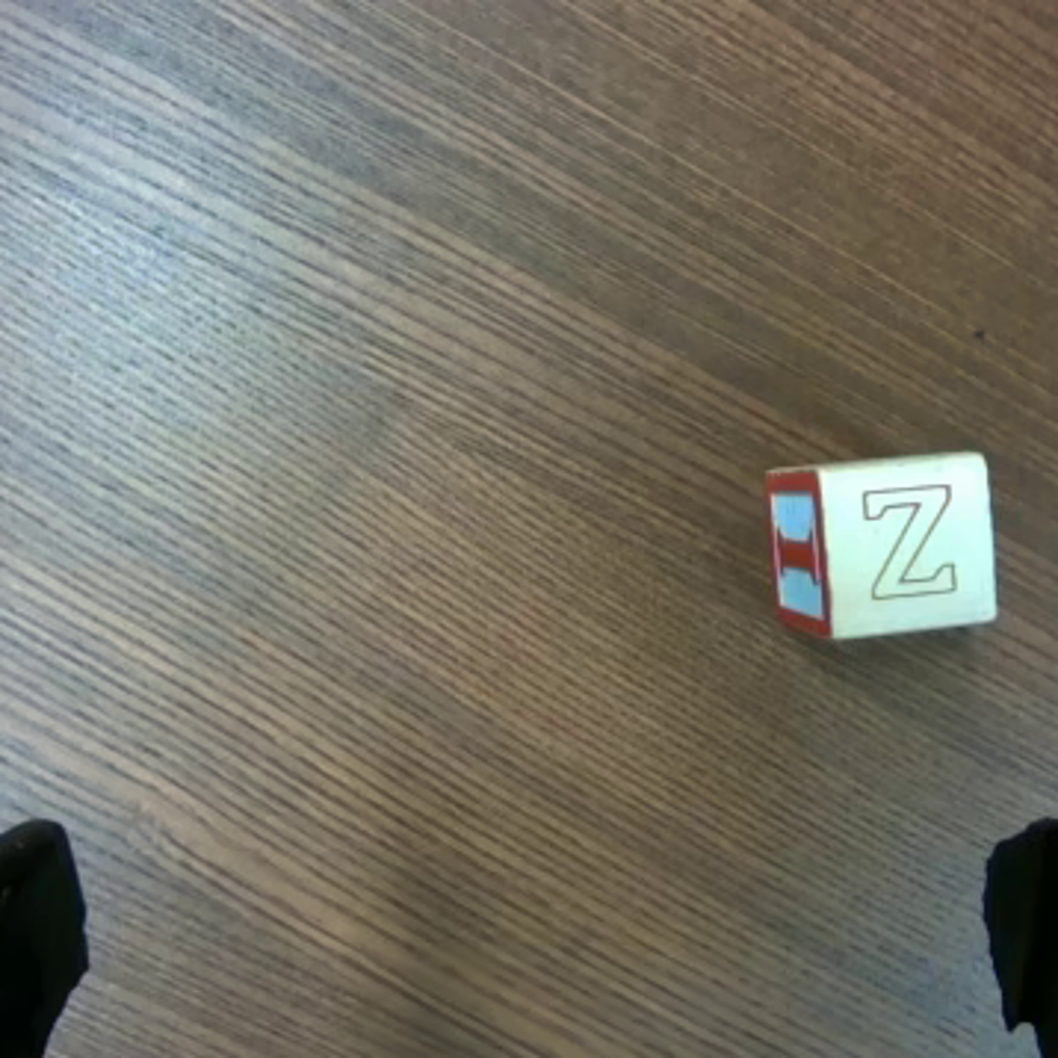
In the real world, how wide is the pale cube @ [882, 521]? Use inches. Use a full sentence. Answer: The true width of the pale cube @ [882, 521] is 1.5 inches.
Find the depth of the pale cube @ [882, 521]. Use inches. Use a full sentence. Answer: The pale cube @ [882, 521] appears at a camera distance of 6.4 inches.
